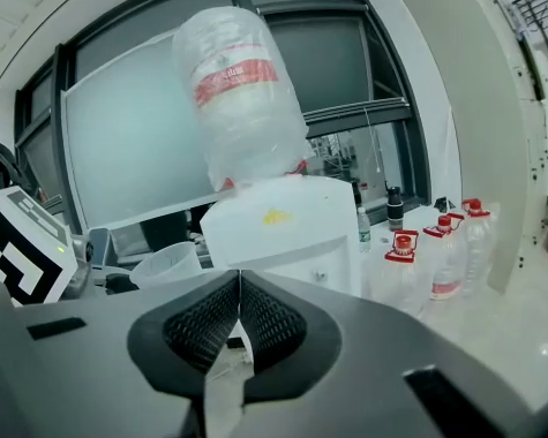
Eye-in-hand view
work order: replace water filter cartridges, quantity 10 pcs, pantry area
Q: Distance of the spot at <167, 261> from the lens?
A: About 17.8 centimeters
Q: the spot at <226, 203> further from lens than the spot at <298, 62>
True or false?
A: False
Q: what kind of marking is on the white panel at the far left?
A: it has a blocky black and white pattern, like a printed marker code.
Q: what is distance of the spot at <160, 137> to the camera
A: About 84.3 centimeters
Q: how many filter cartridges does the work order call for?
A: it calls for 10 pcs.
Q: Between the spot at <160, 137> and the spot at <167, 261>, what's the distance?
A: About 102.5 centimeters
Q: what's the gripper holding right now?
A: nothing
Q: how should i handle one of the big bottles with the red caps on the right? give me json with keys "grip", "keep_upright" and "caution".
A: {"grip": "hold the red handle by the neck and support the base", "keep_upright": true, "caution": "don't squeeze the soft plastic sides, and check the cap is tight"}
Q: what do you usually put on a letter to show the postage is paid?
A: a stamp
